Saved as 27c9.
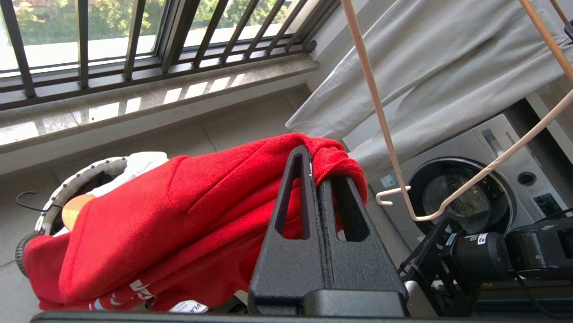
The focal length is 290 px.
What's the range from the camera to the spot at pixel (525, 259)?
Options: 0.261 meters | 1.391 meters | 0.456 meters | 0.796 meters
0.456 meters
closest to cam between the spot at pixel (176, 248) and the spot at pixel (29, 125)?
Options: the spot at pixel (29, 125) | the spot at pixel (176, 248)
the spot at pixel (176, 248)
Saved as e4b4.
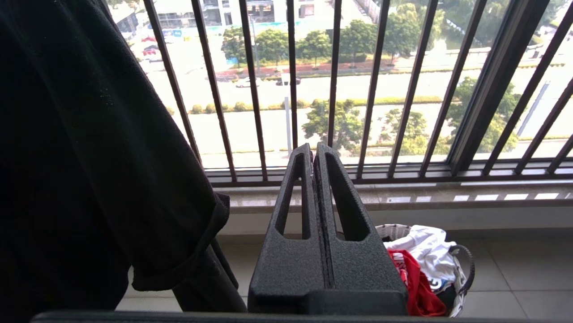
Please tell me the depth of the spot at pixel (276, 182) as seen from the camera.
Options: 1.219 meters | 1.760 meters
1.219 meters
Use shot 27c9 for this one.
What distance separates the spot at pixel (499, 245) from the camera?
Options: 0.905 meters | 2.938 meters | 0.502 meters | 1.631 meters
0.502 meters
